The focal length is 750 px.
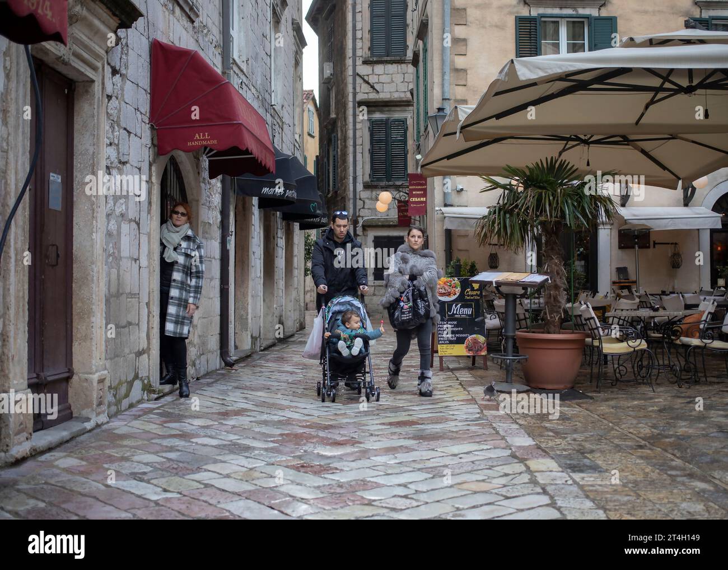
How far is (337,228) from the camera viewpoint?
7.68 meters

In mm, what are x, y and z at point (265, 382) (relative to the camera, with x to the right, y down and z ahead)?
(-1140, 1127, 8609)

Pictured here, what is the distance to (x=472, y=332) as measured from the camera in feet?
30.9

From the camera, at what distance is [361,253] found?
27.0 feet

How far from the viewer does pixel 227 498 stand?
3775 millimetres

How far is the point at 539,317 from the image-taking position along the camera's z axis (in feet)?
37.3

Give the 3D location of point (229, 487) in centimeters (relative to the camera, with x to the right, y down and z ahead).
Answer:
(-72, 108, 398)

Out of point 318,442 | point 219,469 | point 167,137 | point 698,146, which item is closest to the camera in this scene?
point 219,469

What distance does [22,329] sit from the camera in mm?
4625

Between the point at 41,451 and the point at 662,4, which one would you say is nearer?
the point at 41,451

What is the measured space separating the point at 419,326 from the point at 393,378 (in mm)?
812

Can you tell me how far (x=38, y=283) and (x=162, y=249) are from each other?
242 cm

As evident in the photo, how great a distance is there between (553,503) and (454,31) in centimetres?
1309

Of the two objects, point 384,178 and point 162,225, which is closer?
point 162,225

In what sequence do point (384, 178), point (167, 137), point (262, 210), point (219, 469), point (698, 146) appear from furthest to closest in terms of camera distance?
1. point (384, 178)
2. point (262, 210)
3. point (698, 146)
4. point (167, 137)
5. point (219, 469)

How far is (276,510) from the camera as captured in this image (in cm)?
356

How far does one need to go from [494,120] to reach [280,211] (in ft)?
23.5

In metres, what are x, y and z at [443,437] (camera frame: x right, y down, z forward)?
(0.57, 1.09, 5.34)

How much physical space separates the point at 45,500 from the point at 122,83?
3.98m

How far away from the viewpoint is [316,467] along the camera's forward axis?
4.42 m

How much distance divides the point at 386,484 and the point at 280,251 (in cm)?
1214

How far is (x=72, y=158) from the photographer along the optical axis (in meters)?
5.79

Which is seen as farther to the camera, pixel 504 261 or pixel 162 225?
pixel 504 261
